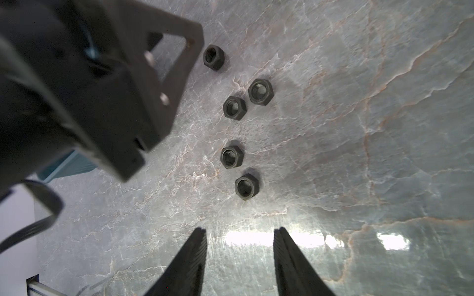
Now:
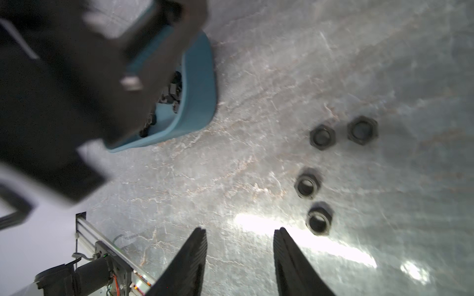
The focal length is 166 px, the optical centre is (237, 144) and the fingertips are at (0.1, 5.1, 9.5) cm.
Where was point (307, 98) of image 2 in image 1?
[219, 79]
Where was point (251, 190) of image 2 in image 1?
[191, 179]
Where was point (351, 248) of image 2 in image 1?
[278, 202]
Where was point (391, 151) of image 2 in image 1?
[287, 104]
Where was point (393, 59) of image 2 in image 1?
[271, 28]
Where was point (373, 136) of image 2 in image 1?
[269, 94]
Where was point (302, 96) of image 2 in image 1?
[215, 79]
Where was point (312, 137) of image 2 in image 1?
[226, 110]
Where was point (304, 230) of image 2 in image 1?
[238, 201]
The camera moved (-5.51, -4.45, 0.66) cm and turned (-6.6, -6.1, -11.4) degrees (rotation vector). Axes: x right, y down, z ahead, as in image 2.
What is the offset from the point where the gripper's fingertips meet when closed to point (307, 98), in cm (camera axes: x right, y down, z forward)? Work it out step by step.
In image 1: (219, 79)
Lens distortion: small
Corrected for the turn = (219, 79) rotated by (6.6, 6.1, 11.4) degrees = (252, 55)
Parallax in x = 252 - 307 = -55 px
Pixels from centre = 252 - 237 = 15 px
Depth = (focal length * move right - pixels from centre * move ahead) / parallax = (166 * (-5.51) - 15 * 0.66) / (-55) = (-914.66 - 9.9) / (-55) = -924.56 / (-55) = 16.8 cm
Right of the camera ~ 7.1 cm
Down from the camera ~ -4.4 cm
Offset = (right, down, depth) - fingertips = (7.1, -4.4, 16.8) - (0.1, 5.1, 9.5) = (7.0, -9.5, 7.3) cm
Would the fingertips close on that exact spot? no
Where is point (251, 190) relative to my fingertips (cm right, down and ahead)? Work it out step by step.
In image 1: (191, 179)
Lens distortion: small
Corrected for the turn = (191, 179) rotated by (6.6, 6.1, 11.4) degrees = (206, 151)
Parallax in x = 206 - 251 = -45 px
Pixels from centre = 206 - 237 = -31 px
Depth = (focal length * move right - pixels from centre * move ahead) / parallax = (166 * (-5.51) - (-31) * 0.66) / (-45) = (-914.66 - (-20.46)) / (-45) = -894.2 / (-45) = 19.9 cm
Right of the camera ~ 1.7 cm
Down from the camera ~ 5.1 cm
Offset = (right, down, depth) - fingertips = (1.7, 5.1, 19.9) - (0.1, 5.1, 9.5) = (1.6, 0.0, 10.4) cm
Would the fingertips close on that exact spot? no
